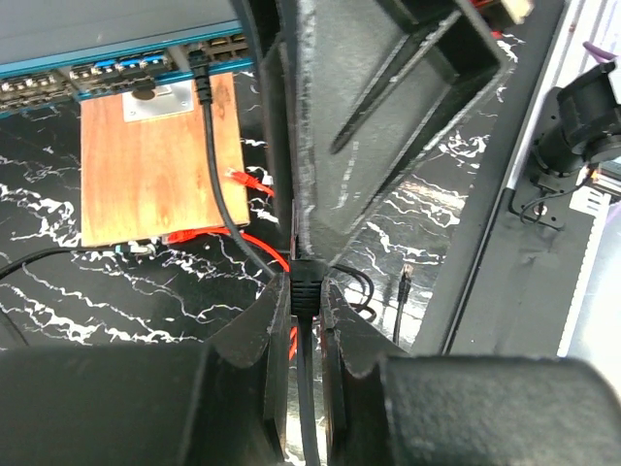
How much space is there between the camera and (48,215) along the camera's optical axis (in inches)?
20.38

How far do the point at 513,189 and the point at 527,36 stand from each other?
25.0 centimetres

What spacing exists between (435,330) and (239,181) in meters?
0.315

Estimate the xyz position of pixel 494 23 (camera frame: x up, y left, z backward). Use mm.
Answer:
(61, -52, -108)

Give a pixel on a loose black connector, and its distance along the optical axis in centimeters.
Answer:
(407,277), 48.2 centimeters

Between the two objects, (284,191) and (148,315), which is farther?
(148,315)

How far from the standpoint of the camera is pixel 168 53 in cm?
22.9

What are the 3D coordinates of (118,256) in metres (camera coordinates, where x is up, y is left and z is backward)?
(-0.027, 0.257, -0.501)

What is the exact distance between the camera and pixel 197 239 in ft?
1.649

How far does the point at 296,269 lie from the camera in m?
0.137

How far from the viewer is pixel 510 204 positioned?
1.624 ft

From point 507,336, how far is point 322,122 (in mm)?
451

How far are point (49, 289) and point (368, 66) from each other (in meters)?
0.543

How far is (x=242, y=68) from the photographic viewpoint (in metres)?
0.256

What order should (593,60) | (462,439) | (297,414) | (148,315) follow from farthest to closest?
(593,60) → (148,315) → (297,414) → (462,439)

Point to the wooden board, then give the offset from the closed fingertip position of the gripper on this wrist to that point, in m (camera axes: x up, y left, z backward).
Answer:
(156, 165), offset (0.116, 0.211, -0.367)

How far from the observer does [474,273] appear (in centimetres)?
48.4

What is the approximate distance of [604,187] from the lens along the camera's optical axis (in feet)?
1.637

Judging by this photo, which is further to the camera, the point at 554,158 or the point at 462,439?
the point at 554,158
